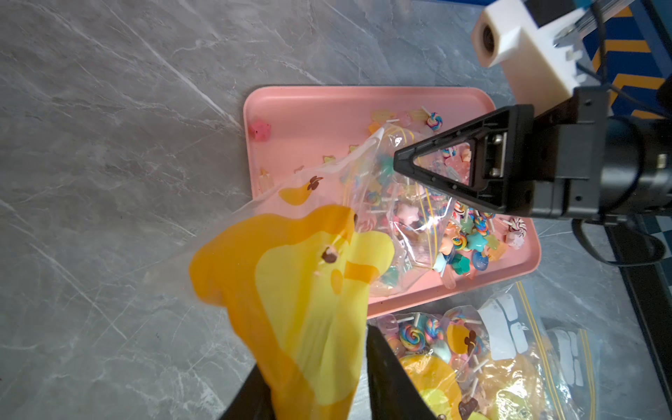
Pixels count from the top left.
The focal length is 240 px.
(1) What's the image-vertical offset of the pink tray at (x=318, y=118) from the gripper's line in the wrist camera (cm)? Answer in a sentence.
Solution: In the end effector frame, the vertical misalignment between the approach axis and the pink tray at (x=318, y=118) is 4.5 cm up.
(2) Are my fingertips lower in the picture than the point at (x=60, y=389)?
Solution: No.
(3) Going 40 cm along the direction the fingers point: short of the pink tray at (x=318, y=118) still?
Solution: no
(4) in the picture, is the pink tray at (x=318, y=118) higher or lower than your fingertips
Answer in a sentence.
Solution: In the picture, the pink tray at (x=318, y=118) appears higher than the fingertips.
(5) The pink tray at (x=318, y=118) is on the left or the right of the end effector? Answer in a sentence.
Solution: Horizontally, the pink tray at (x=318, y=118) is offset from the gripper to the left.
